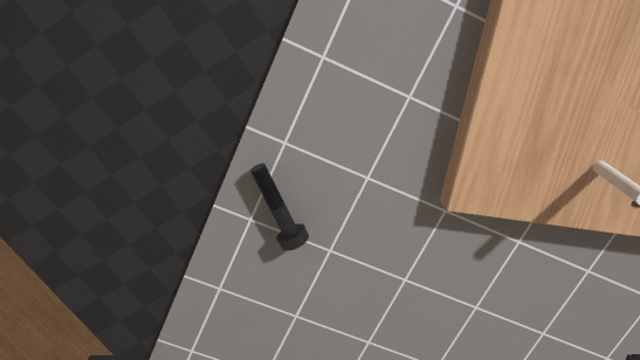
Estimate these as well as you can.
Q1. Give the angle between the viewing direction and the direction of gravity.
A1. about 21°

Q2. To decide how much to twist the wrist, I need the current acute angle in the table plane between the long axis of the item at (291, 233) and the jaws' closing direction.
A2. about 67°

